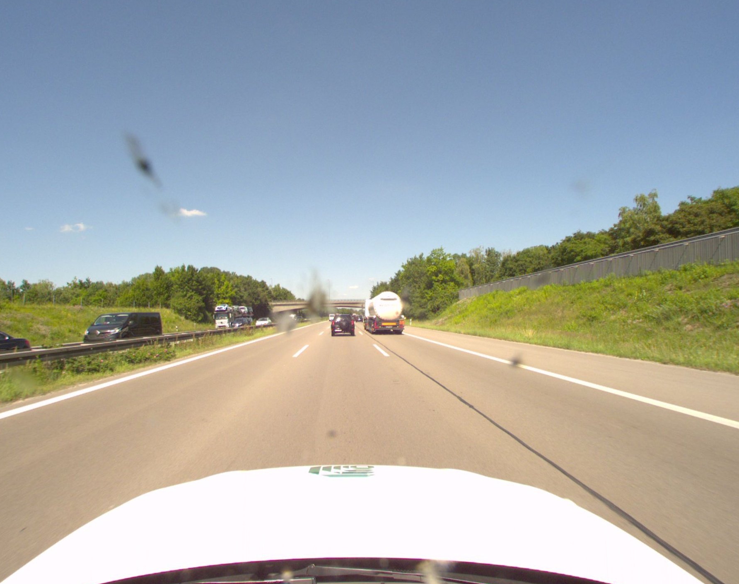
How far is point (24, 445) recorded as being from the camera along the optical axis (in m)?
4.44

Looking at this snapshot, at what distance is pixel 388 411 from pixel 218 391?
12.2 ft

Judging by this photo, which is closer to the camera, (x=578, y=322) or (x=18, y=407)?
(x=18, y=407)

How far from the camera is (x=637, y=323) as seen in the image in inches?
800

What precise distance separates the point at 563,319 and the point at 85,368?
27061mm

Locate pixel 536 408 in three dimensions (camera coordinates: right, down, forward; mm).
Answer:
(2630, 1852, 6593)

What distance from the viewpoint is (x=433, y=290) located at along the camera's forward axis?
67617 mm

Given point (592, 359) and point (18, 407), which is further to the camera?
point (592, 359)

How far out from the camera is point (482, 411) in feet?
20.7

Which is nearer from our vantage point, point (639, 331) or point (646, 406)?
point (646, 406)

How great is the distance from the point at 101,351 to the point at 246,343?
11.3 m

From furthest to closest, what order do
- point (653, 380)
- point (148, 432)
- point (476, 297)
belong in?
point (476, 297)
point (653, 380)
point (148, 432)

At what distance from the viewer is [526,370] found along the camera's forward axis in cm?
1121

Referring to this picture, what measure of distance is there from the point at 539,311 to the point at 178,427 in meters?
32.1

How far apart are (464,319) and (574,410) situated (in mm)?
39677

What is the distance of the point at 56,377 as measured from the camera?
914cm

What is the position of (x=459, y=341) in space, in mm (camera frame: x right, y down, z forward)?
(4981, 2839, 23258)

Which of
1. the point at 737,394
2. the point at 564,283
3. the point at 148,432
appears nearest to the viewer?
the point at 148,432

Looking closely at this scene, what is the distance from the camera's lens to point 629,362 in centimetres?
1344

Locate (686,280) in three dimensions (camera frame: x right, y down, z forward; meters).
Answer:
(16.28, -0.53, 22.45)

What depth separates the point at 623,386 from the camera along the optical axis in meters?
8.87

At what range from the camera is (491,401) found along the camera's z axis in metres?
7.10

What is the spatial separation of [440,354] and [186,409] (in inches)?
430
